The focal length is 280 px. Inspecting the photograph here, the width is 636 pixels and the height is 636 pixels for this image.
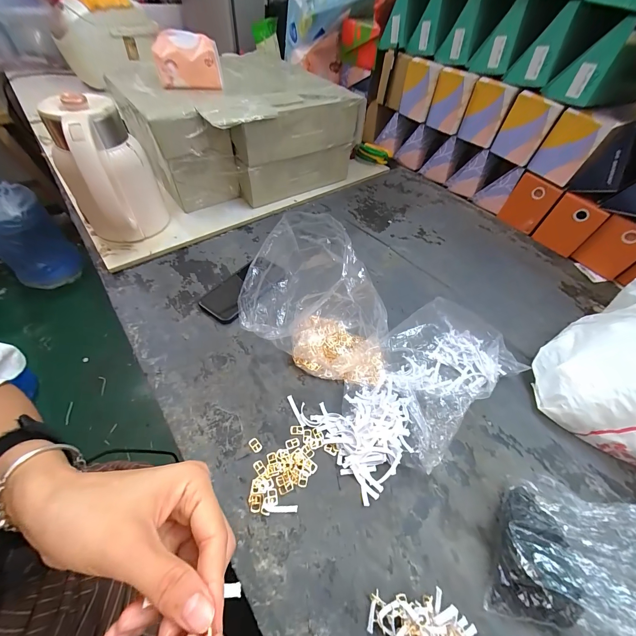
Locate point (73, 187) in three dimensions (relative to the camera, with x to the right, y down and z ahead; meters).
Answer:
(-0.459, -0.245, 0.530)

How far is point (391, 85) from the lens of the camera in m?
0.775

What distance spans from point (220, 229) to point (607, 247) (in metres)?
0.857

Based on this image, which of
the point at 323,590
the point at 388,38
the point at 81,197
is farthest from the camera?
the point at 388,38

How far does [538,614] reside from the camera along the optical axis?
27.6 cm

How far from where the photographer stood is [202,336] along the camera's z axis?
0.484 metres

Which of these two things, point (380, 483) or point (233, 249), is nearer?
point (380, 483)

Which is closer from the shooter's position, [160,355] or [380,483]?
[380,483]

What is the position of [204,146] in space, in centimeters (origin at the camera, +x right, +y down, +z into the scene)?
(-23.8, -36.1, 59.3)

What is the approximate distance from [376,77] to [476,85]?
11.75 inches

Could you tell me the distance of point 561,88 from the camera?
56.5 cm

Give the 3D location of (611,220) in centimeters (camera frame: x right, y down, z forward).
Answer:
(61.3, -20.4, 59.0)

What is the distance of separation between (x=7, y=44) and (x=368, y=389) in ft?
7.272

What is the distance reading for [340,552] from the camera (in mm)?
317

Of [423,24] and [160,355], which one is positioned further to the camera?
[423,24]

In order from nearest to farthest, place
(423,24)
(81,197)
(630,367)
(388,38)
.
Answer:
(630,367) → (81,197) → (423,24) → (388,38)

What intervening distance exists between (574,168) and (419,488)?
28.08 inches

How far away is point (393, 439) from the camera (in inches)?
14.82

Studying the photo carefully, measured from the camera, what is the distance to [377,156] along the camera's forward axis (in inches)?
34.21

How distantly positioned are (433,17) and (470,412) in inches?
33.93

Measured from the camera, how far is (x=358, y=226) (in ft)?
2.306

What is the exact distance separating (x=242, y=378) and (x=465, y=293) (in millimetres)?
507

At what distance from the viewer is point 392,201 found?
763 mm
